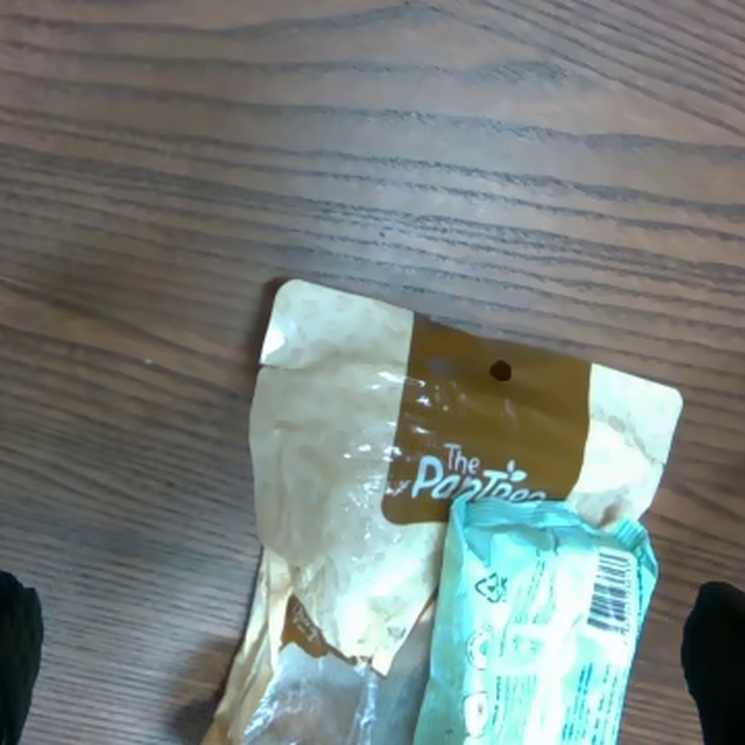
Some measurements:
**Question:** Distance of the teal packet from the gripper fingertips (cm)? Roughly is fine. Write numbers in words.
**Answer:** Twelve centimetres

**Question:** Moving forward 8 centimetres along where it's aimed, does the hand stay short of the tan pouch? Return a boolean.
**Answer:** True

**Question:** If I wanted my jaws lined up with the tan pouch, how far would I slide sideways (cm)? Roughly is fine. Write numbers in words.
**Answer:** Right: two centimetres

